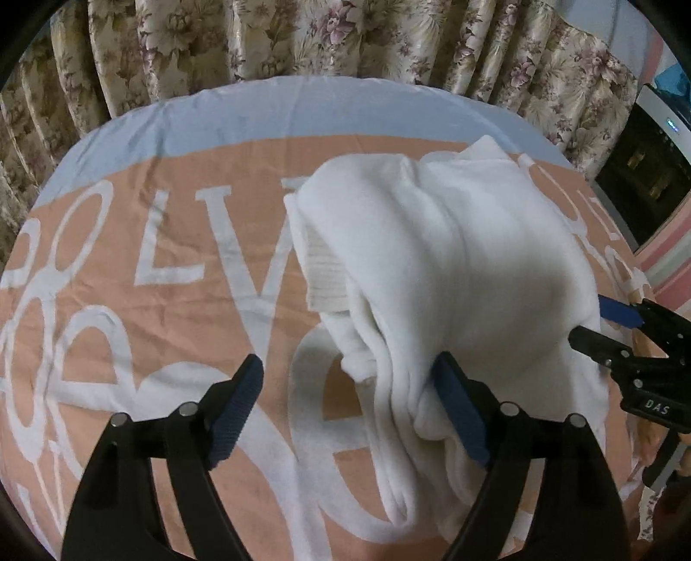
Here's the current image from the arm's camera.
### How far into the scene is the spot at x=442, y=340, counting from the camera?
I'd say 0.112 metres.

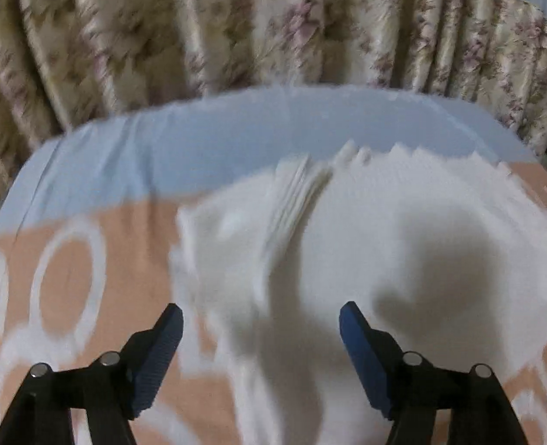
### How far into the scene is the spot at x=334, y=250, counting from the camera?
I'd say 0.208 metres.

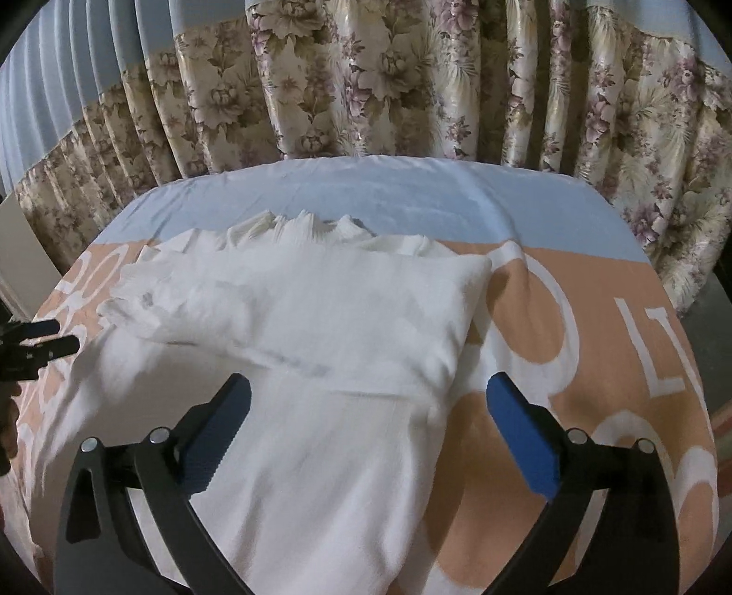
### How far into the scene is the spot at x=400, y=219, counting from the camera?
I'd say 0.325 metres.

